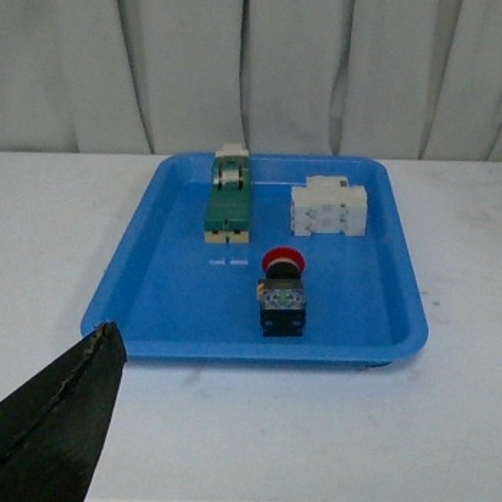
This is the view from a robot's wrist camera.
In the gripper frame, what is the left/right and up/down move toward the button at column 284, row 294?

The gripper should go 1.7 centimetres left and 22.1 centimetres down.

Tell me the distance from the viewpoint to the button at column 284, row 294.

Roughly 46.5 centimetres from the viewpoint.

